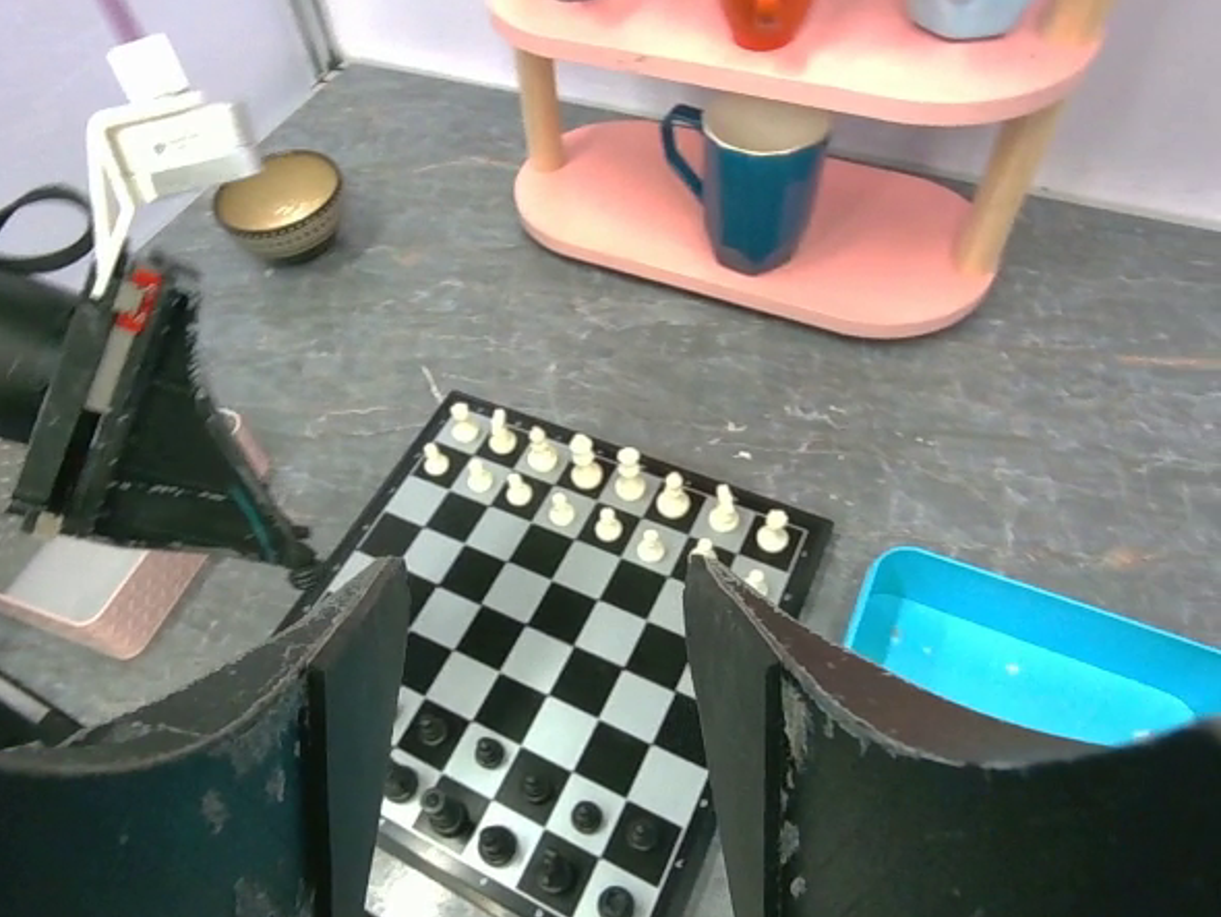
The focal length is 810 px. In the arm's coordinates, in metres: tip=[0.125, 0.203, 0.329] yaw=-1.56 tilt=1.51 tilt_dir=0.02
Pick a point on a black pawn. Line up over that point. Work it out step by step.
Black pawn: pixel (615, 899)
Spot straight below the gripper: (633, 878)
Gap right in the picture ≈ -0.009 m
Gap up in the picture ≈ -0.010 m
Picture right, in the arm's axes = (cos(yaw), sin(yaw)) = (cos(-1.56), sin(-1.56)) = (0.011, -1.000)
Picture up, in the arm's axes = (-sin(yaw), cos(yaw)) = (1.000, 0.011)
Move = gap right × picture right + gap up × picture up = -0.009 × (0.011, -1.000) + (-0.010) × (1.000, 0.011) = (-0.010, 0.009) m
Goal = tip + move = (0.125, 0.203) + (-0.010, 0.009) = (0.115, 0.212) m
Distance to move = √((-0.010)² + 0.009²) = 0.013 m
Lined up before moving (within 0.02 m)? 0.013 < 0.02, so yes
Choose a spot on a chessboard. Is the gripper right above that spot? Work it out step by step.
Chessboard: pixel (547, 789)
Spot straight below the gripper: (633, 878)
Gap right in the picture ≈ -0.042 m
Gap up in the picture ≈ 0.043 m
Picture right, in the arm's axes = (cos(yaw), sin(yaw)) = (cos(-1.56), sin(-1.56)) = (0.011, -1.000)
Picture up, in the arm's axes = (-sin(yaw), cos(yaw)) = (1.000, 0.011)
Move = gap right × picture right + gap up × picture up = -0.042 × (0.011, -1.000) + 0.043 × (1.000, 0.011) = (0.043, 0.042) m
Goal = tip + move = (0.125, 0.203) + (0.043, 0.042) = (0.168, 0.245) m
Distance to move = √(0.043² + 0.042²) = 0.060 m
Lined up (within 0.02 m)? 0.060 ≥ 0.02, so no
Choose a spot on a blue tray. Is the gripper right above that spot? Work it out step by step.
Blue tray: pixel (1021, 655)
Spot straight below the gripper: (633, 878)
Gap right in the picture ≈ 0.224 m
Gap up in the picture ≈ 0.109 m
Picture right, in the arm's axes = (cos(yaw), sin(yaw)) = (cos(-1.56), sin(-1.56)) = (0.011, -1.000)
Picture up, in the arm's axes = (-sin(yaw), cos(yaw)) = (1.000, 0.011)
Move = gap right × picture right + gap up × picture up = 0.224 × (0.011, -1.000) + 0.109 × (1.000, 0.011) = (0.111, -0.223) m
Goal = tip + move = (0.125, 0.203) + (0.111, -0.223) = (0.236, -0.020) m
Distance to move = √(0.111² + (-0.223)²) = 0.249 m
Lined up (within 0.02 m)? 0.249 ≥ 0.02, so no
